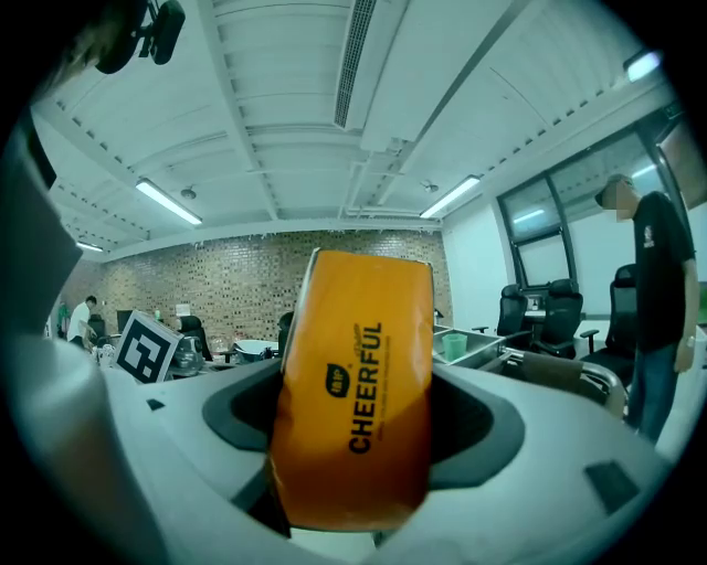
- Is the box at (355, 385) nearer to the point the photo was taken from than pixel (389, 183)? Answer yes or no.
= yes
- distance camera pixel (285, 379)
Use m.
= 0.09
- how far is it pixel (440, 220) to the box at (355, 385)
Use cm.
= 388
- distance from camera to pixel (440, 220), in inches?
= 127
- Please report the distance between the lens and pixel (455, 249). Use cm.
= 300
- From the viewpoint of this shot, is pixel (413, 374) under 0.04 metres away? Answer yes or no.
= no
